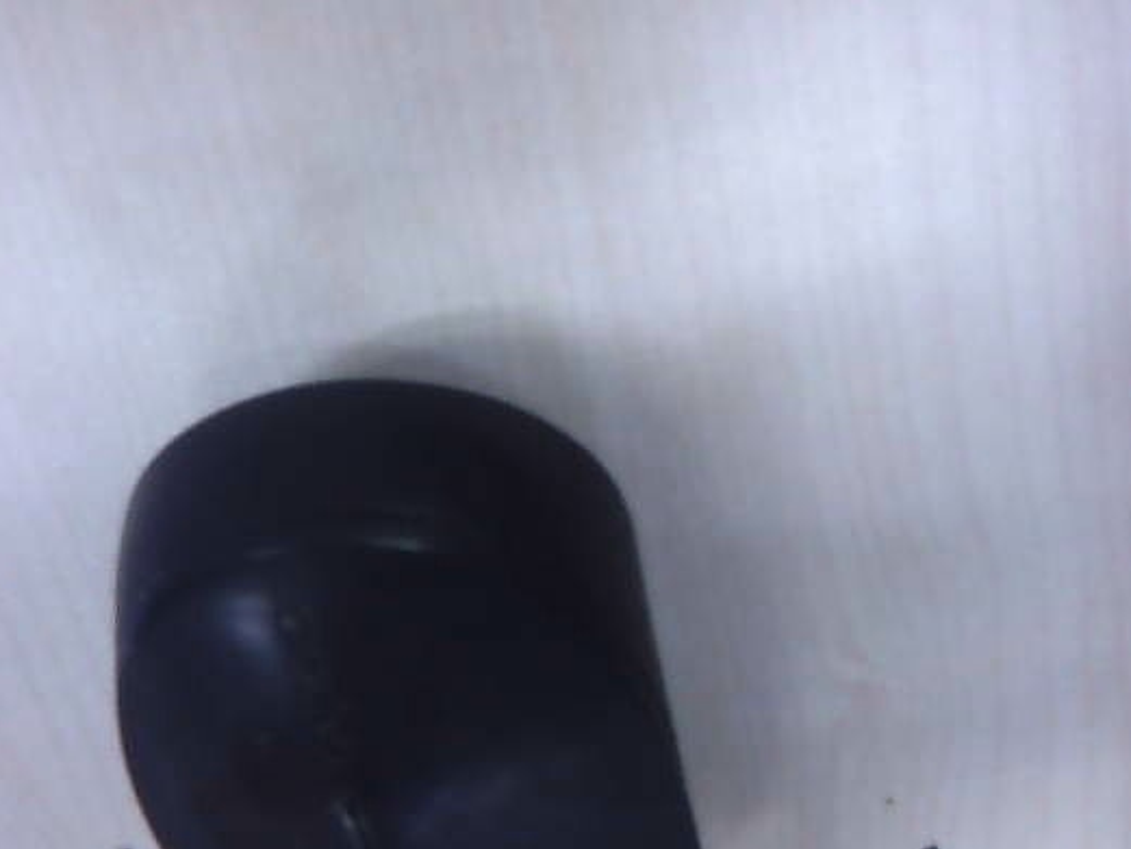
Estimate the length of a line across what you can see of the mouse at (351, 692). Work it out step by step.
Real size ≈ 5.6 cm
Opposite edges: (118, 692), (663, 692)
Apparent size = 663 - 118 = 545 px
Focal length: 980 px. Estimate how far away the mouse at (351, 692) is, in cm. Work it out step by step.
Distance from the camera = focal length × real size / apparent size = 980 × 5.6 / 545 = 10.1 cm
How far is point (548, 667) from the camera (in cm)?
9.9
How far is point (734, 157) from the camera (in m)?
0.11
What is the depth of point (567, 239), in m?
0.11
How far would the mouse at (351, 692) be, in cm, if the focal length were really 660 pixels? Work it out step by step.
Distance from the camera = focal length × real size / apparent size = 660 × 5.6 / 545 = 6.8 cm
